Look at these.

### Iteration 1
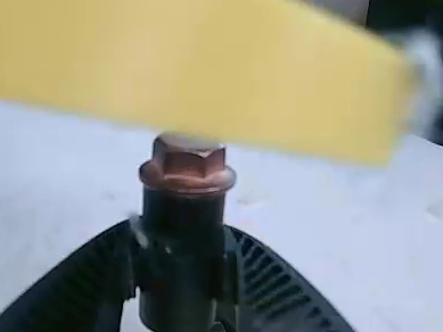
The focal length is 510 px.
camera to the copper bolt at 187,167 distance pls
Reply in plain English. The camera is 11.3 centimetres from the copper bolt at 187,167.
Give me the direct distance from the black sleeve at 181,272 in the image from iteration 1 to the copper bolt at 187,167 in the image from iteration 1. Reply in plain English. approx 2.5 centimetres
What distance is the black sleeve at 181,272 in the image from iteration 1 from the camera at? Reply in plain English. 11.8 centimetres.

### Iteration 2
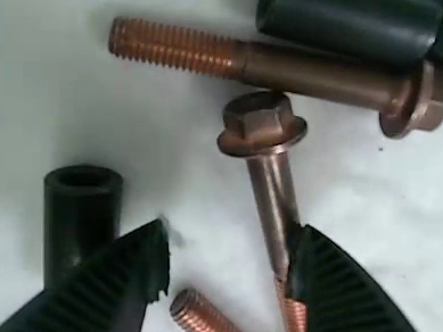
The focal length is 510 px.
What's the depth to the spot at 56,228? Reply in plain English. I'd say 11.4 centimetres.

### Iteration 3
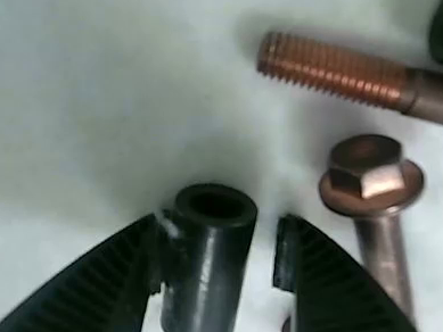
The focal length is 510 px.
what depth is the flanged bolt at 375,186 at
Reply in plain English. About 10.2 centimetres.
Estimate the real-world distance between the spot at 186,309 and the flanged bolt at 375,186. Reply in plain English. Close to 5.0 centimetres.
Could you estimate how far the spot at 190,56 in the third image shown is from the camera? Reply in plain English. That's 10.5 centimetres.
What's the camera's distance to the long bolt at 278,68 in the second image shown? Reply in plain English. Around 10.8 centimetres.
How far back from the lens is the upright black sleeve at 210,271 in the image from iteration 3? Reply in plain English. 11.2 centimetres from the camera.
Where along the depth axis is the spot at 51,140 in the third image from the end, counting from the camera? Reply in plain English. Estimated at 39.8 centimetres.
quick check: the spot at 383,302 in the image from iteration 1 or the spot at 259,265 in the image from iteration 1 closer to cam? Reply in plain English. It looks like the spot at 259,265 in the image from iteration 1 is nearer.
